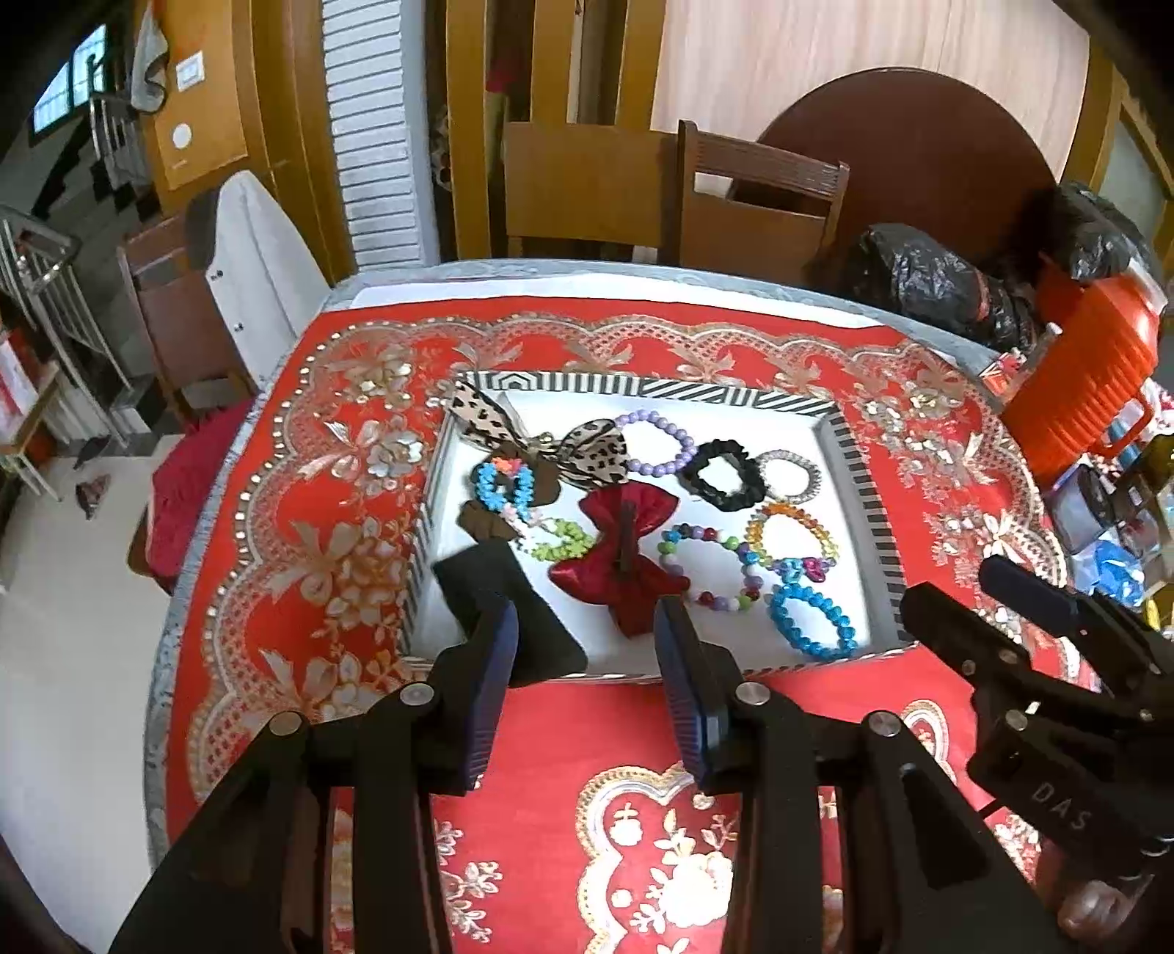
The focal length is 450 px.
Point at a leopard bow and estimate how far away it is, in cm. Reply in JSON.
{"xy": [588, 459], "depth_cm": 31.5}
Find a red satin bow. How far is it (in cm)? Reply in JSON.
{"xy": [613, 577], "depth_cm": 27.7}
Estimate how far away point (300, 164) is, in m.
0.65
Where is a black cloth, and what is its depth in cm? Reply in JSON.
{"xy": [483, 571], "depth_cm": 25.9}
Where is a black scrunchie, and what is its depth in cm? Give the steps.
Location: (752, 492)
Edges: (696, 449), (752, 506)
Span in the image = √((752 - 696)² + (506 - 449)²) = 80 px
Physical span ≈ 6.3 cm
Distance from the camera = focal length × physical span / span in the image = 450 × 6.3 / 80 = 35.4 cm
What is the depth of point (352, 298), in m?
0.47
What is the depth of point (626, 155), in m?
0.73
